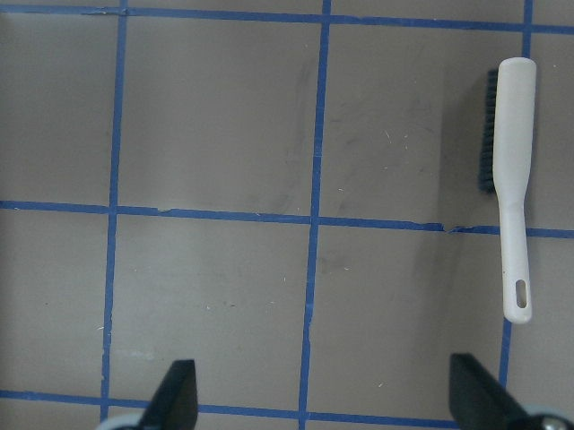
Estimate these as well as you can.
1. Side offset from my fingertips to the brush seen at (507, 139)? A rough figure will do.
right 21 centimeters
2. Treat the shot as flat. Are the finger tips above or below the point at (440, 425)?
above
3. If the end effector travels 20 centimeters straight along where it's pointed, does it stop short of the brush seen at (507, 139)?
yes
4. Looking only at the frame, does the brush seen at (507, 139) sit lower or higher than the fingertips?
higher
